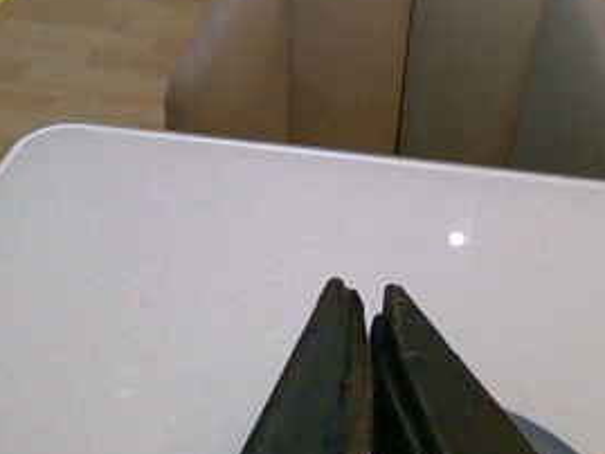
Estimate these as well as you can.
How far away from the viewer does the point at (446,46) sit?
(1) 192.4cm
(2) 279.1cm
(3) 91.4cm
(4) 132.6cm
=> 3
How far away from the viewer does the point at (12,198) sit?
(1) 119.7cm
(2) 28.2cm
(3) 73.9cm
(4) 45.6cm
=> 3
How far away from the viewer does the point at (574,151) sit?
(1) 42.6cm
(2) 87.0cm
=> 2
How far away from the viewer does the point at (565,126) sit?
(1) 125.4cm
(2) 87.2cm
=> 2
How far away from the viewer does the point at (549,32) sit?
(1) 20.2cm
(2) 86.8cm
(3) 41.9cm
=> 2
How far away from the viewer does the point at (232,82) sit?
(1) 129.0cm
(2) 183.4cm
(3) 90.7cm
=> 3
